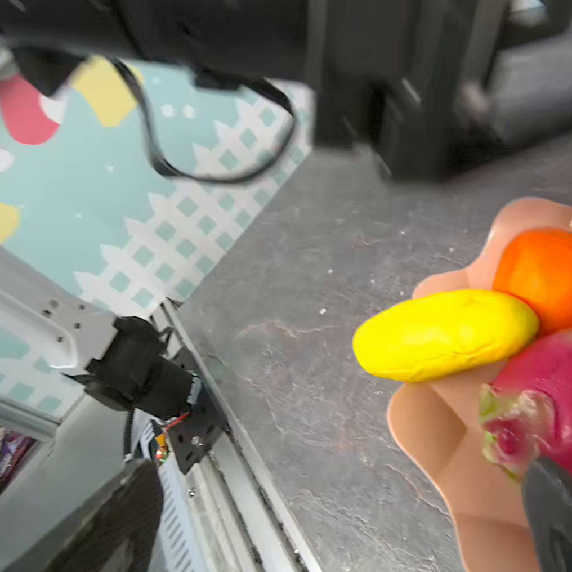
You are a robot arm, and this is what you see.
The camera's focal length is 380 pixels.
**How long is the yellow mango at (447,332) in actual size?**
It measures roughly 0.12 m.

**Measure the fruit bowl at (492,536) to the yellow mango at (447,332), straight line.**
Best guess: 0.10 m.

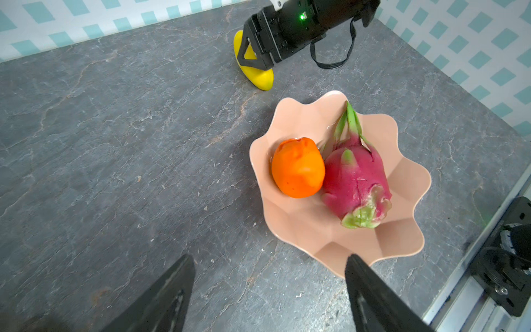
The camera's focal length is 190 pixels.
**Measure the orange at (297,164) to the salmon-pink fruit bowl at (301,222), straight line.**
Best guess: 0.08 m.

